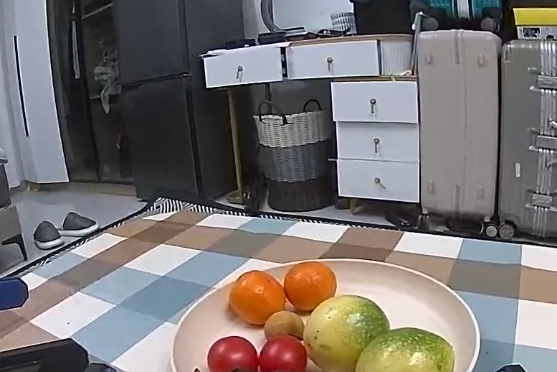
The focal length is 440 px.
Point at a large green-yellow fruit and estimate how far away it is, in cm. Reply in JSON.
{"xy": [339, 329], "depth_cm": 27.4}
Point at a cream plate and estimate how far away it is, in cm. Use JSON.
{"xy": [411, 296], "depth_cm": 37.0}
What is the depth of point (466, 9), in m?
1.567
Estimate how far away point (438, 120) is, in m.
1.681
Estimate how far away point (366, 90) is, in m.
1.767
